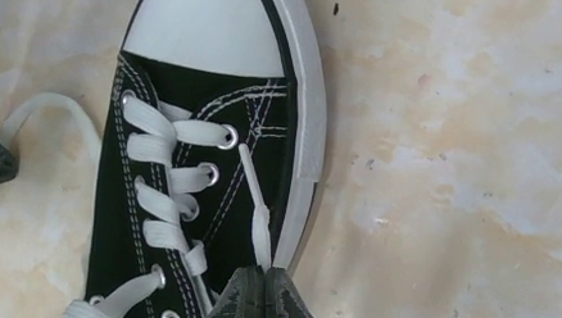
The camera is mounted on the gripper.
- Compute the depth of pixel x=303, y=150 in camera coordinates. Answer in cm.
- approx. 21.1 centimeters
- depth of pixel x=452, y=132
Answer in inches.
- approx. 8.6 inches
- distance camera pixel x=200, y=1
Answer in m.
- approx. 0.213 meters
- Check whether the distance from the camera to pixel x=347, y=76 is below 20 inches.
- yes
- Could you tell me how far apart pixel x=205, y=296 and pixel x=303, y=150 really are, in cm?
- approx. 6.5 centimeters
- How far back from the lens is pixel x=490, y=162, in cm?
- approx. 21.3 centimeters
